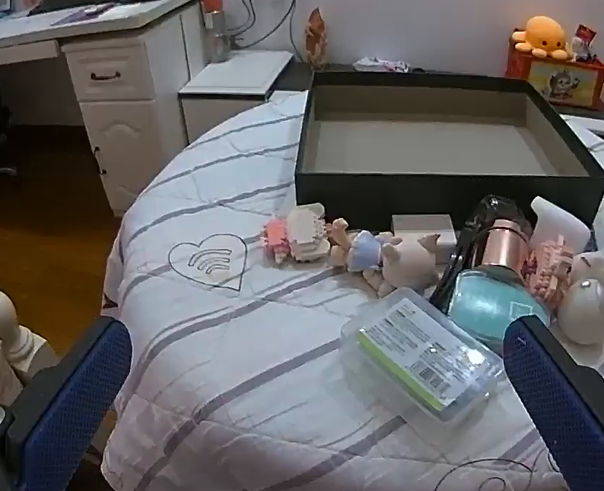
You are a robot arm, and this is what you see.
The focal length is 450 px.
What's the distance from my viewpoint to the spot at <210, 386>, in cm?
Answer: Maybe 27.4 centimetres.
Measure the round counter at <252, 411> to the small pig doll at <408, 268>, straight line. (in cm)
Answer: Looks like 14.3 centimetres.
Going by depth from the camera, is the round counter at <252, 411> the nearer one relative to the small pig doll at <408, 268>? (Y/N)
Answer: Y
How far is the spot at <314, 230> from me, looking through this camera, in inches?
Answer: 13.6 inches from the camera.
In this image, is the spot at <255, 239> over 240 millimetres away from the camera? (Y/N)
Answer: Y
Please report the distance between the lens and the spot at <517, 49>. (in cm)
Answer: Around 122.0 centimetres.
